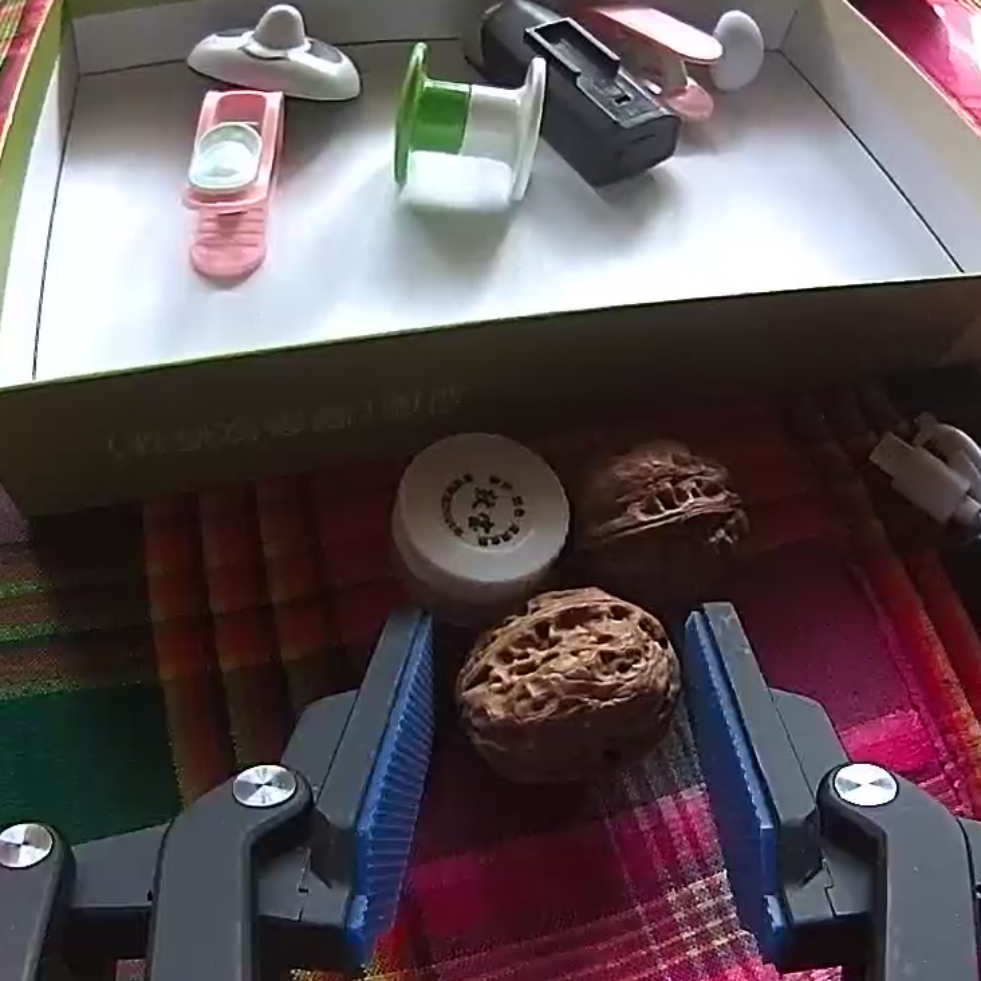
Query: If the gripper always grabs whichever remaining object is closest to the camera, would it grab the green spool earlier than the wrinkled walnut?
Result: no
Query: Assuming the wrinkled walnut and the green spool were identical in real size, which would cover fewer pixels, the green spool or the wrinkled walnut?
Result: the green spool
